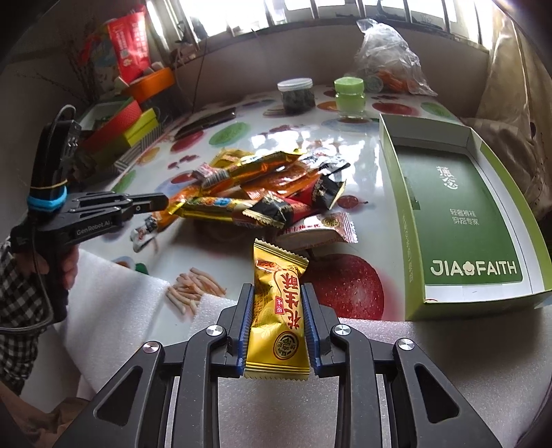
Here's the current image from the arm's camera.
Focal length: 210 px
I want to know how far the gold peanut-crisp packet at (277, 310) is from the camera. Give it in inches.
3.8 in
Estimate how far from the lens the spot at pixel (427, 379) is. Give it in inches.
1.8 in
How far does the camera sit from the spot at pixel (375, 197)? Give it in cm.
18.2 cm
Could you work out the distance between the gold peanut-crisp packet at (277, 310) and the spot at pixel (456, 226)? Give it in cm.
16.9 cm
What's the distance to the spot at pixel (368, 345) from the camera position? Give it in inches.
2.6 in
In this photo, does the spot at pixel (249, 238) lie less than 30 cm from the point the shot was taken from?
yep
